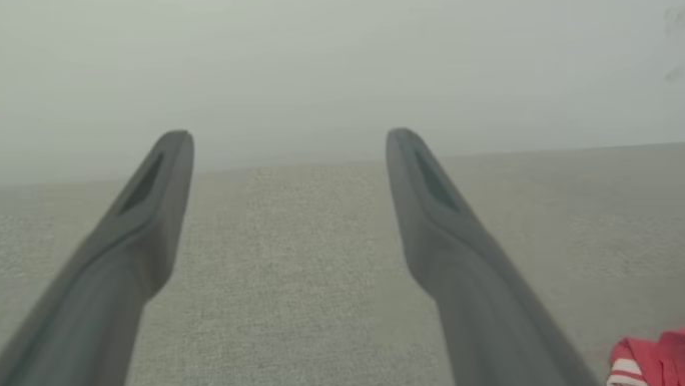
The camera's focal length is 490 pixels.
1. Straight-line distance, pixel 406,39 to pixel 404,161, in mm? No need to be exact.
The 3D distance between pixel 406,39 and pixel 404,161 comes to 567 millimeters.
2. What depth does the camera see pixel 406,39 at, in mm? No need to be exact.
The camera sees pixel 406,39 at a depth of 623 millimeters.
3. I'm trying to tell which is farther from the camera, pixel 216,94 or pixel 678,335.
For pixel 216,94 versus pixel 678,335, the deeper object is pixel 216,94.
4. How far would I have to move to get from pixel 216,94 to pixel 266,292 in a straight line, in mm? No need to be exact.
In the real scene, pixel 216,94 and pixel 266,292 are separated by 352 millimeters, point to point.
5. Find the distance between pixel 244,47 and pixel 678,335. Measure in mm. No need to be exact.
The distance of pixel 244,47 from pixel 678,335 is about 486 millimeters.
